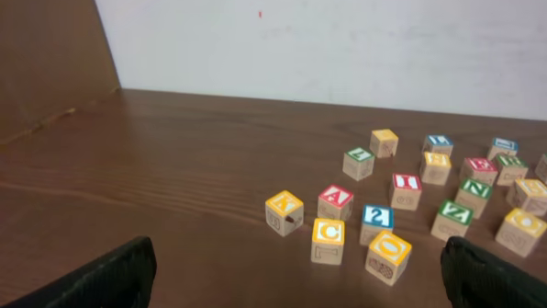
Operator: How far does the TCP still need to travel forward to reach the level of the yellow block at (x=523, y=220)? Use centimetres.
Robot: Still 16 cm.
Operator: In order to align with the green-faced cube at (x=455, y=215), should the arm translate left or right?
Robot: Confirmed: right.
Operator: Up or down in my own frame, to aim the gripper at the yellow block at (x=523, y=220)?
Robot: For pointing at the yellow block at (x=523, y=220), the required vertical shift in the gripper's own frame is down.
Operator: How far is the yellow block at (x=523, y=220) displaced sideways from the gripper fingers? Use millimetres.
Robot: Close to 228 mm right.
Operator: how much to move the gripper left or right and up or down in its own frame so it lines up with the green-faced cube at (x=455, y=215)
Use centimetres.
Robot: The gripper should go 16 cm right and 12 cm down.
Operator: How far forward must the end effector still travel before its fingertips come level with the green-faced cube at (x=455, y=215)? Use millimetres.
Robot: 170 mm.
